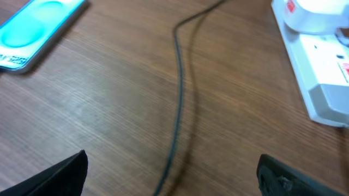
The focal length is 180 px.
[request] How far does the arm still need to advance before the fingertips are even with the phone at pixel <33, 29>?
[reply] Looks like 14.9 centimetres.
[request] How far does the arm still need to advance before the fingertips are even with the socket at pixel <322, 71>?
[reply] Looks like 10.1 centimetres.
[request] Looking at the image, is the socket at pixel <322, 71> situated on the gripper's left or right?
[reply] Looks like right.
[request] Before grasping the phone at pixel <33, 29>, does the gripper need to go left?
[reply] yep
